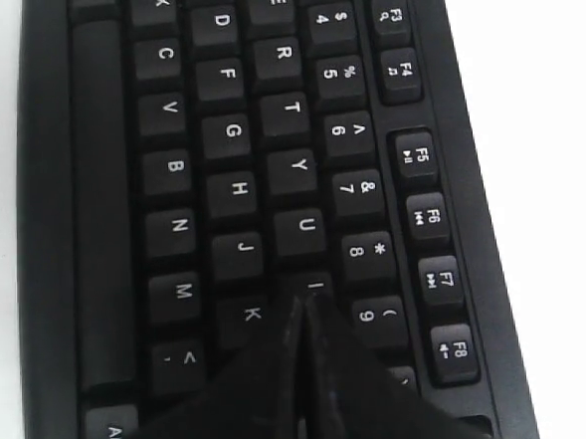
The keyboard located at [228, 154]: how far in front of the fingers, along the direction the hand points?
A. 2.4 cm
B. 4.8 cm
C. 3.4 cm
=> B.
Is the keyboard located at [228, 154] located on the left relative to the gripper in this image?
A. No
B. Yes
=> B.
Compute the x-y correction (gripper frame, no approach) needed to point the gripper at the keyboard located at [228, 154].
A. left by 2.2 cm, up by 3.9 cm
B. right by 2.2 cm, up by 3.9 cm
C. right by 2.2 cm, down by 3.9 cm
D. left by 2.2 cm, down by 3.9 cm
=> A.
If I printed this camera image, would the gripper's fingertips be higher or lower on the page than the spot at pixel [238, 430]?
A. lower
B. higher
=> B.
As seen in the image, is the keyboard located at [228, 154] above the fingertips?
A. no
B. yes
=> B.
